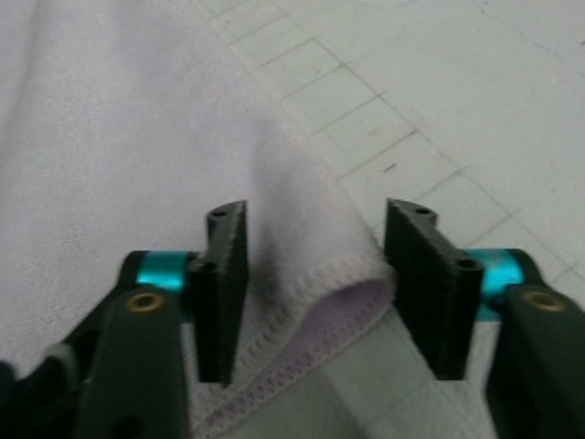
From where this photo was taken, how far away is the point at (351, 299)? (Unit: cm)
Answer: About 8.7 cm.
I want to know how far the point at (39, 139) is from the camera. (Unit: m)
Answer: The depth is 0.129 m.
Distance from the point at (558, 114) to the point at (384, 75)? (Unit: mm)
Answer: Estimated: 55 mm.
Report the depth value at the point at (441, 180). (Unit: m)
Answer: Roughly 0.118 m.
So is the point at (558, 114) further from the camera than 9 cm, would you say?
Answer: Yes.
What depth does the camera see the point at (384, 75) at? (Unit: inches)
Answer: 5.5 in or so.
